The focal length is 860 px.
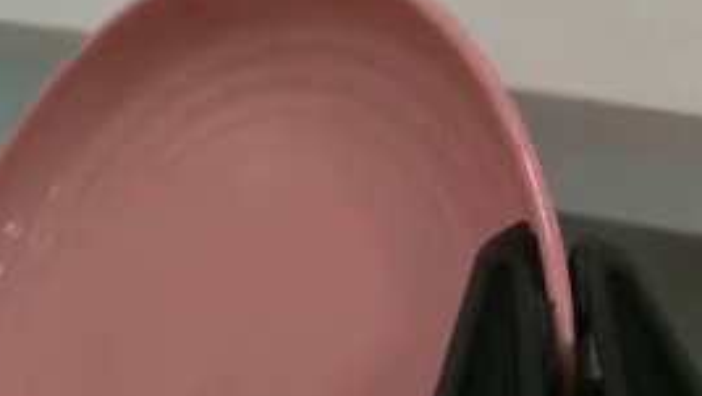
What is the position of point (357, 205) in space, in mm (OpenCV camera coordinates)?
(1, 2, 155)

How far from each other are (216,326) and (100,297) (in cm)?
3.2

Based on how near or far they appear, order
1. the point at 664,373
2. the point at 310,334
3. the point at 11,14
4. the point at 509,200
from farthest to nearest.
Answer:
the point at 11,14
the point at 310,334
the point at 509,200
the point at 664,373

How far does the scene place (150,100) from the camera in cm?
18.3

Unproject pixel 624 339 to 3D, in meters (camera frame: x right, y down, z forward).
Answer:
(0.032, 0.017, 0.096)

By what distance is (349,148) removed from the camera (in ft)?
0.516

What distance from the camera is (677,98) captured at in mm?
276

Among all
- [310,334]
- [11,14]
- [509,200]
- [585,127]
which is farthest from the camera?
[11,14]

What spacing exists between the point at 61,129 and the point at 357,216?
0.070 metres

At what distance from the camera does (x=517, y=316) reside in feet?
0.327

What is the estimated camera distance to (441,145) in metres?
0.142

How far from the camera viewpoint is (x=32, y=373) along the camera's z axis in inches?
7.61

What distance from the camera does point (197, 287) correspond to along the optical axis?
17.6cm

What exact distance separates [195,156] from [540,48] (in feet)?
0.567

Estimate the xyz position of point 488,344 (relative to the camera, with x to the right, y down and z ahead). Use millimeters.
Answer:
(16, 17, 97)

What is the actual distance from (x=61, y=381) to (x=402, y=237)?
88 mm

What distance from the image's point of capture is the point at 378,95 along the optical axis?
15.3 centimetres

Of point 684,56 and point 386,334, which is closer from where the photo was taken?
point 386,334

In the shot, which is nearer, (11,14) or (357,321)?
(357,321)

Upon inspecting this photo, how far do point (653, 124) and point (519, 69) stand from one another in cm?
5.2

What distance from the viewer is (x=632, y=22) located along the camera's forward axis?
1.071ft

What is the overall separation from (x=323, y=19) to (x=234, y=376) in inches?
2.70

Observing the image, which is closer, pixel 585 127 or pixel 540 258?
pixel 540 258
